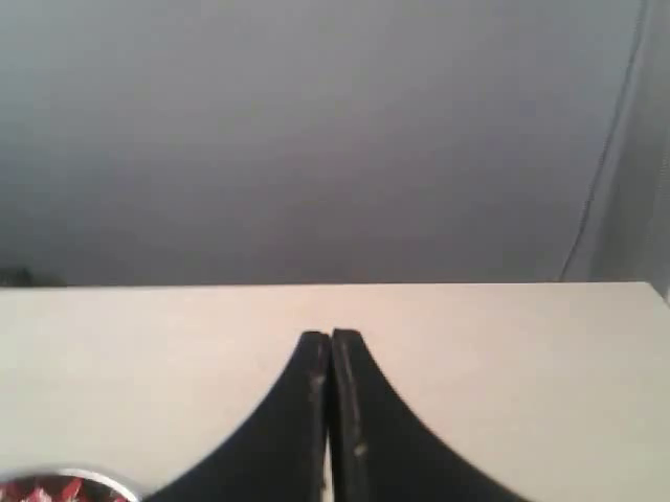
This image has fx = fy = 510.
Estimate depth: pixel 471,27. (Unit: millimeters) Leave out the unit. 781
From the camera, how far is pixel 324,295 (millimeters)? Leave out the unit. 672
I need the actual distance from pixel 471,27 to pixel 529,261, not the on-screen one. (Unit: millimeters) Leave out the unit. 458
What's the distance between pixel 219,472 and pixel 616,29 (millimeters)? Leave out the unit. 911
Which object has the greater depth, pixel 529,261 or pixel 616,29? pixel 529,261
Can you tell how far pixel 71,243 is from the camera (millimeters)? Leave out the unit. 975
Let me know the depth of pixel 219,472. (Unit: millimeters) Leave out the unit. 65
